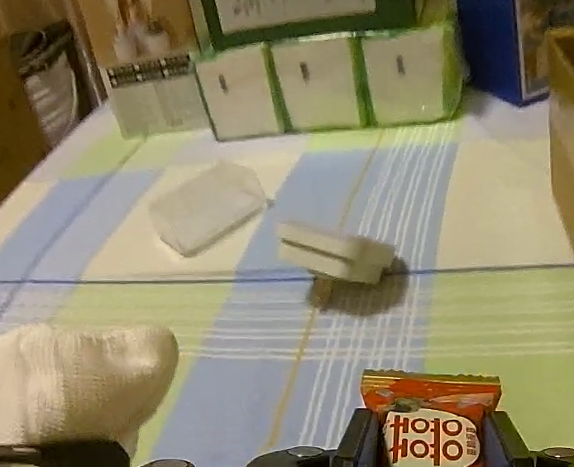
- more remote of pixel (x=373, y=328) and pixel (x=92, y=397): pixel (x=373, y=328)
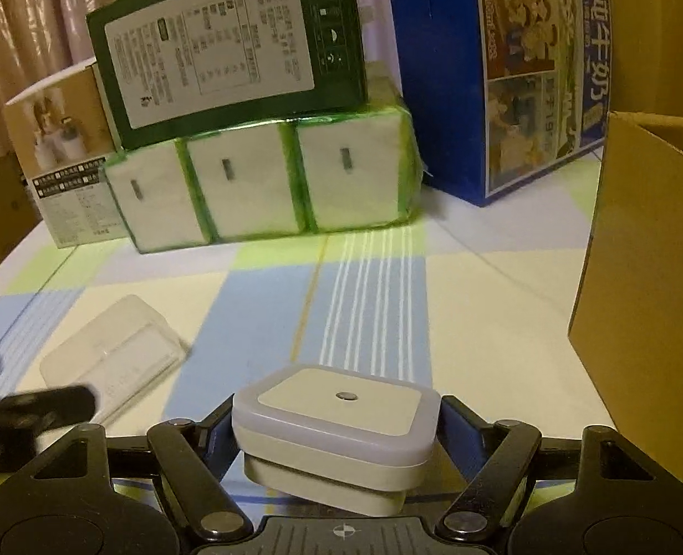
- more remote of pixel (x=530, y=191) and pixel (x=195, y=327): pixel (x=530, y=191)
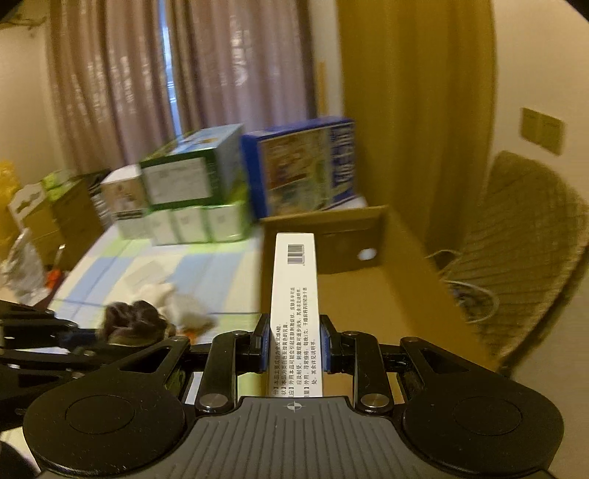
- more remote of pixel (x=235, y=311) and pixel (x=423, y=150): pixel (x=423, y=150)
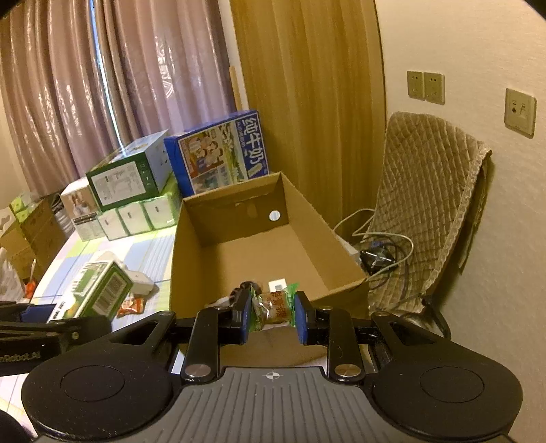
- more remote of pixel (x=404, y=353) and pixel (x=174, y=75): pixel (x=174, y=75)
